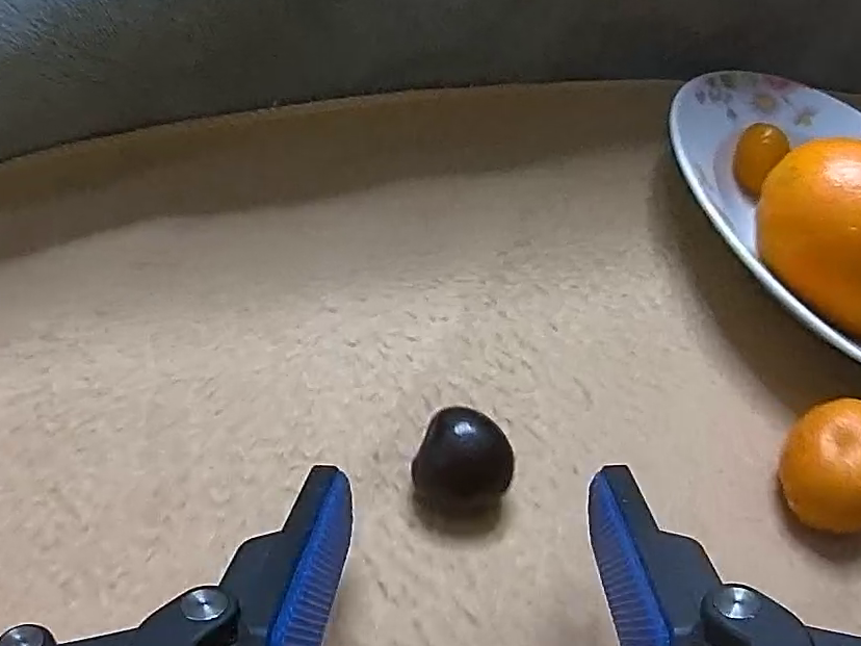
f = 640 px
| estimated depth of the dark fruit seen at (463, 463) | 5.4 inches |
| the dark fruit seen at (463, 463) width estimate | 0.9 inches |
